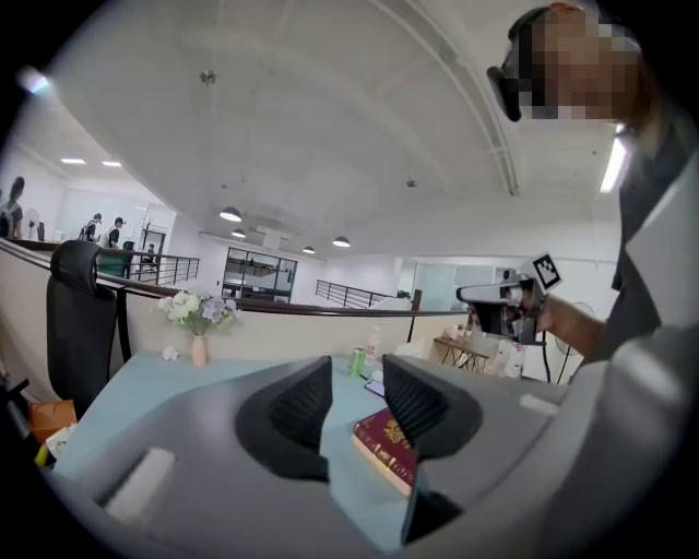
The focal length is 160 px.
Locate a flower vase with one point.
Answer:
(198,320)

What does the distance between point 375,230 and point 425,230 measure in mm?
1667

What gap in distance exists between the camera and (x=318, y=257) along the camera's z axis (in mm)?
6824

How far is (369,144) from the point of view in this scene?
239.3cm

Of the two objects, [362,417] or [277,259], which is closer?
[362,417]

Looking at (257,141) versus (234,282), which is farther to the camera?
(234,282)

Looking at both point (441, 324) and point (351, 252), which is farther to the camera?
point (351, 252)

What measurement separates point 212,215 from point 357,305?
6.116 metres

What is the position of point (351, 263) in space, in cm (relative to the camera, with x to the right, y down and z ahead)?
(-5.3, -49.3, 617.5)

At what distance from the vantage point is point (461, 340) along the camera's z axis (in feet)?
5.400

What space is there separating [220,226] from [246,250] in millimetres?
1435

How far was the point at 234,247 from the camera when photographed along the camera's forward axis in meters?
5.910

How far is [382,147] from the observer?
2.433 metres

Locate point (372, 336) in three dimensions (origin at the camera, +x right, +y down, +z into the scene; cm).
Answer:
(11.2, 33.2, 86.6)

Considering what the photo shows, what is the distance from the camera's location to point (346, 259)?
6.355m

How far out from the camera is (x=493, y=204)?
2716mm

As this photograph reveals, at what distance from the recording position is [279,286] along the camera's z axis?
6.465m

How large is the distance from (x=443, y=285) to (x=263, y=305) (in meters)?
5.354
